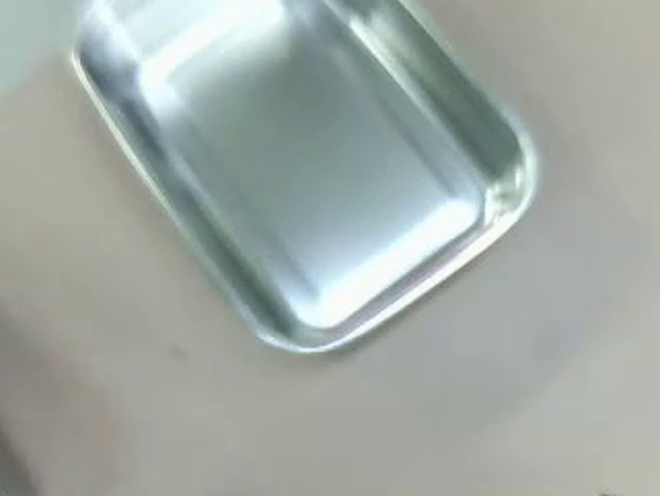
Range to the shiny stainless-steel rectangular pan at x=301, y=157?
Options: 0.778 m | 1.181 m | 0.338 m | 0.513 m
0.338 m
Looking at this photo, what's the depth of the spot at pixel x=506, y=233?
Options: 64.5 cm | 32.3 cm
32.3 cm
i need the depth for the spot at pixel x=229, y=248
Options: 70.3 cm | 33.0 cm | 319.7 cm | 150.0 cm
33.0 cm
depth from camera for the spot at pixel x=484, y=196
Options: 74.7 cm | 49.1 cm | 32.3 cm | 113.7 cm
32.3 cm
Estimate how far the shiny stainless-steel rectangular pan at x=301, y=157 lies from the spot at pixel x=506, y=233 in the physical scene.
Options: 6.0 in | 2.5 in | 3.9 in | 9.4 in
3.9 in
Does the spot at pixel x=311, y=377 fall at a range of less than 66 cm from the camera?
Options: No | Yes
Yes
